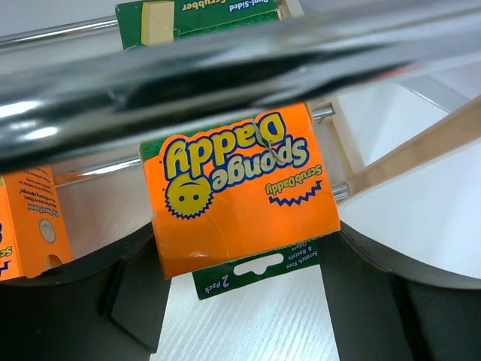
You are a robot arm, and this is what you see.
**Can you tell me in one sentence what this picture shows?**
A gripper is holding an orange and green Scrub Daddy Sponge Daddy pack beneath a shiny metal bar, with other similar packs nearby.

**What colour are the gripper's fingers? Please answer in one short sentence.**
The gripper's fingers are black.

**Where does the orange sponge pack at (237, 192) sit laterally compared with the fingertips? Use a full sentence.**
The left/right displacement of the orange sponge pack at (237, 192) relative to the tool tip is 0.3 cm left.

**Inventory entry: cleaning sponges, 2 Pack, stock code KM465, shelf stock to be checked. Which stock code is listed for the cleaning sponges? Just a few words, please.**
Stock code KM465

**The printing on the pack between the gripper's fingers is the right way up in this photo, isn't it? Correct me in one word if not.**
Upside-down

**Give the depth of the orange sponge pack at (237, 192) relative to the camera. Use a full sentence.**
The orange sponge pack at (237, 192) is at a depth of 9.6 cm.

